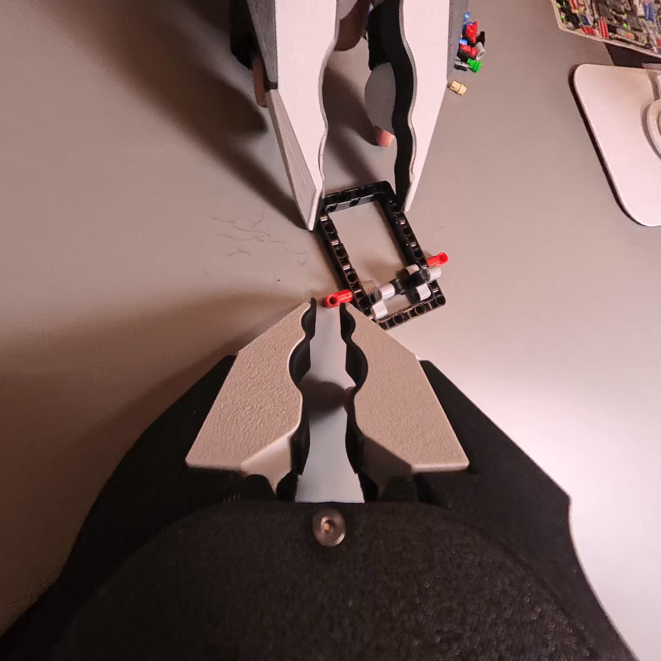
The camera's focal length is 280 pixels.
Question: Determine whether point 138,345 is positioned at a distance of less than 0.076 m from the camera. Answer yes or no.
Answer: No

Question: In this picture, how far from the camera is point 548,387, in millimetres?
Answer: 193 mm, roughly.

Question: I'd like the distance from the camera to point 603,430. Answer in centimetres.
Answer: About 19.8 cm from the camera.

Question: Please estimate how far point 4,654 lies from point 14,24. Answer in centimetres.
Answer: Somewhere around 27.9 cm.

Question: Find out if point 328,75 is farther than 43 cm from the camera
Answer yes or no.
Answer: No

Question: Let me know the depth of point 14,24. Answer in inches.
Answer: 5.8 in or so.

